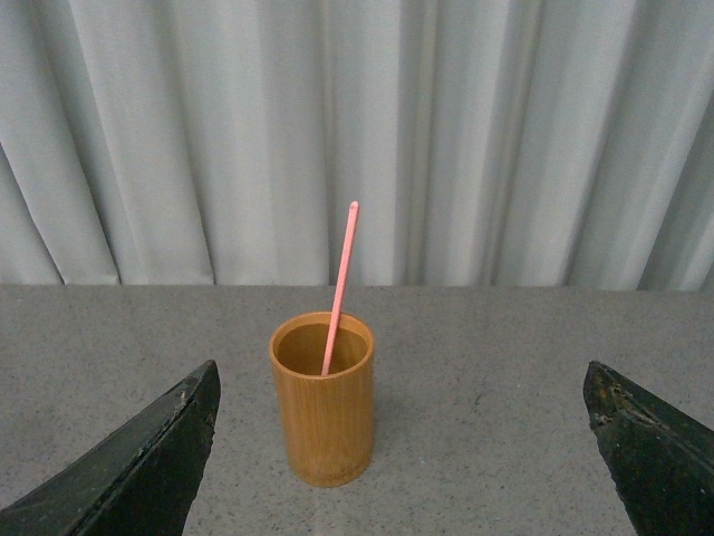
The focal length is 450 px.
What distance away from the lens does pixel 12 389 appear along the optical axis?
0.479m

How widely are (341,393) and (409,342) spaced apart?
23.5 centimetres

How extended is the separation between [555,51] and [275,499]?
584 millimetres

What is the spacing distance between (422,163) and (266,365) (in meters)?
0.340

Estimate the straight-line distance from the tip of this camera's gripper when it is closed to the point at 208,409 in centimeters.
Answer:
4.0

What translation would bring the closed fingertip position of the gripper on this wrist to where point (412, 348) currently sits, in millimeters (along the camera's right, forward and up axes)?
(59, 438, -69)

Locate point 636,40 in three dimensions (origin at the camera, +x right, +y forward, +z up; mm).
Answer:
(331, 521, 275)

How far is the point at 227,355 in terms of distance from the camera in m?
0.525

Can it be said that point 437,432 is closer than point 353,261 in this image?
Yes

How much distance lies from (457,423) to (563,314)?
0.262 metres

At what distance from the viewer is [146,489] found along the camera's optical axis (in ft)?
0.235

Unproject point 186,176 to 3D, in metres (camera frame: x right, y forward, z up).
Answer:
(-0.224, 0.583, 0.127)

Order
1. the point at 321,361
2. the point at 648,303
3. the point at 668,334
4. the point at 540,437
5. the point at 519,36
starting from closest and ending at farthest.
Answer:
the point at 321,361, the point at 540,437, the point at 519,36, the point at 668,334, the point at 648,303

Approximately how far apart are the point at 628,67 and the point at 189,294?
643 millimetres

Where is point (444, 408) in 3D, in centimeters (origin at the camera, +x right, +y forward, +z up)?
(9.0, 45.7, -13.9)

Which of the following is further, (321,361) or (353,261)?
(353,261)

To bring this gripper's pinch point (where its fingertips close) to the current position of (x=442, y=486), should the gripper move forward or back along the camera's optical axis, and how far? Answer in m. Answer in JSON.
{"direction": "forward", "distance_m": 0.280}

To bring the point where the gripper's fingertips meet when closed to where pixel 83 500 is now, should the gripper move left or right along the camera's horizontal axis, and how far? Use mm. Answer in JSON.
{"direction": "left", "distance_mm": 46}

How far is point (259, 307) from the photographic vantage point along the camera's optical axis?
609 millimetres

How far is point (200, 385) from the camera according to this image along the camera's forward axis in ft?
0.289

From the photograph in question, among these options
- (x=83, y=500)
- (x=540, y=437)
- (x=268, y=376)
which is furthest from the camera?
(x=268, y=376)

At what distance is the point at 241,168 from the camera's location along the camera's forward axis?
58.3cm

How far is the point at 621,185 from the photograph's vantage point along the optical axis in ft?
2.024

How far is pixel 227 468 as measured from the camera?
39.4 centimetres

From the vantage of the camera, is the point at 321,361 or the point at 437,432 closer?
the point at 321,361

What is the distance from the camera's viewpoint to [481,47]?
1.714 feet

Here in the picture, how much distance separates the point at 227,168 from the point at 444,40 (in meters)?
0.320
